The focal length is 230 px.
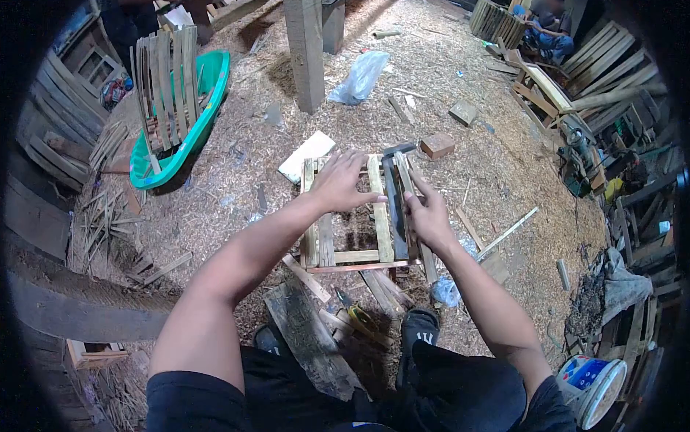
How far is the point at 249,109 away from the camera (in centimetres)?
76.7

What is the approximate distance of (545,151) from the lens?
0.765m

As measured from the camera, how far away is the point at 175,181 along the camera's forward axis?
0.659 meters

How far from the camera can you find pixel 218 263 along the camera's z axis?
0.244m

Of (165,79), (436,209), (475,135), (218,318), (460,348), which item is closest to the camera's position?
(218,318)

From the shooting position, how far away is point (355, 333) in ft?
1.878

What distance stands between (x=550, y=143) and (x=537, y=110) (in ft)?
0.836

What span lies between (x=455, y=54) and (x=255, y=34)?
3.991 feet

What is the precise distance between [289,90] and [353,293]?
0.771 m

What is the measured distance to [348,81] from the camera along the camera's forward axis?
2.280 feet

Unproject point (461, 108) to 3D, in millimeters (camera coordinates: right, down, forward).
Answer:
(524, -490, 832)

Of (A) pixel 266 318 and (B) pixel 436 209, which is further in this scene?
(A) pixel 266 318

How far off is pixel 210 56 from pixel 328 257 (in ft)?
3.324

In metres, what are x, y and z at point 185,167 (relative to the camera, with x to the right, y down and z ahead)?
(-0.585, -0.179, 0.657)

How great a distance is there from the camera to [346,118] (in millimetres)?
773

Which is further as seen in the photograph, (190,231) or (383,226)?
(190,231)

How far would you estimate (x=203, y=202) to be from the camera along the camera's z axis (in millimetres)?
670

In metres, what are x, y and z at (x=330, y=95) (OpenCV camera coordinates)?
(-0.055, -0.453, 0.761)

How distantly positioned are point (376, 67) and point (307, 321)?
847 millimetres

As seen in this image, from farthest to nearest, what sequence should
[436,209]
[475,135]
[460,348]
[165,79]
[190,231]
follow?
1. [475,135]
2. [190,231]
3. [460,348]
4. [165,79]
5. [436,209]

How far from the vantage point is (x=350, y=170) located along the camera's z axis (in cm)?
42.6

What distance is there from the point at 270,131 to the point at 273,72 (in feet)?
1.203

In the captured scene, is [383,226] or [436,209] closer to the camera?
[436,209]
